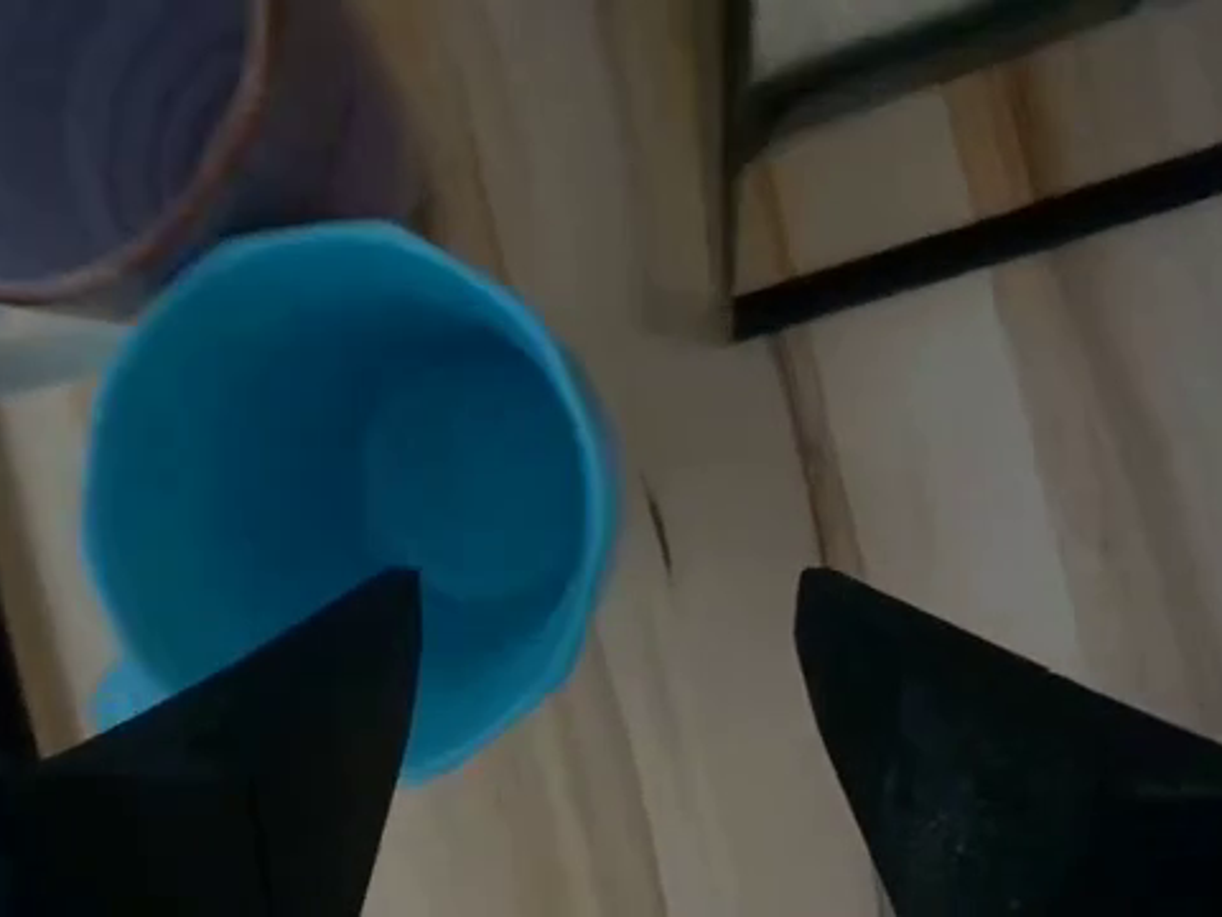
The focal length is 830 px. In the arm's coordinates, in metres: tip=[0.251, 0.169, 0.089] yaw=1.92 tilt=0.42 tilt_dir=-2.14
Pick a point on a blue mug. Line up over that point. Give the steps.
Blue mug: pixel (350, 429)
Going straight down, the gripper lands at: (697, 533)
Offset right in the image ~ -0.082 m
Offset up in the image ~ 0.027 m
Image right, in the arm's axes = (cos(yaw), sin(yaw)) = (cos(1.92), sin(1.92)) = (-0.342, 0.940)
Image up, in the arm's axes = (-sin(yaw), cos(yaw)) = (-0.940, -0.342)
Move = offset right * image right + offset up * image up = -0.082 * (-0.342, 0.940) + 0.027 * (-0.940, -0.342) = (0.003, -0.086) m
New position = tip + move = (0.251, 0.169) + (0.003, -0.086) = (0.254, 0.083) m
Length of the move = sqrt(0.003**2 + (-0.086)**2) = 0.086 m
Already lined up (within 0.02 m)? 0.086 >= 0.02, so no
